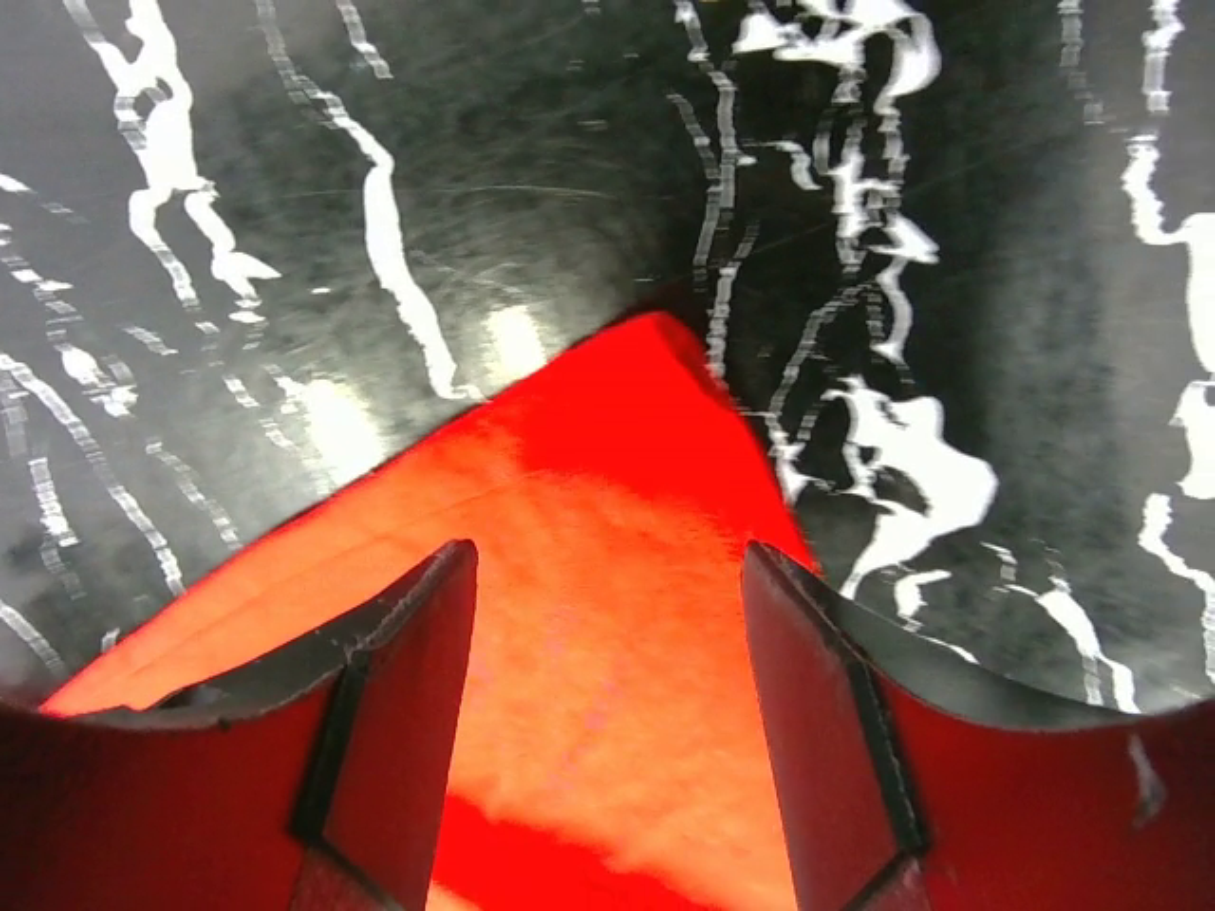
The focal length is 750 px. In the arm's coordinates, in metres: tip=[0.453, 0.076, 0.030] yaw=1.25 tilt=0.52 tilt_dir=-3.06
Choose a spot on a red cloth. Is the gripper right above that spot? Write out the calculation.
Red cloth: pixel (610, 488)
Going straight down, the gripper lands at: (624, 520)
Offset right in the picture: about -0.003 m
Offset up in the picture: about 0.007 m
Picture right, in the arm's axes = (cos(yaw), sin(yaw)) = (cos(1.25), sin(1.25)) = (0.315, 0.949)
Picture up, in the arm's axes = (-sin(yaw), cos(yaw)) = (-0.949, 0.315)
Move = offset right * picture right + offset up * picture up = -0.003 * (0.315, 0.949) + 0.007 * (-0.949, 0.315) = (-0.008, -0.001) m
Goal = tip + move = (0.453, 0.076) + (-0.008, -0.001) = (0.445, 0.075) m
Distance to move = sqrt((-0.008)^2 + (-0.001)^2) = 0.008 m
Lined up (within 0.02 m)? 0.008 < 0.02, so yes
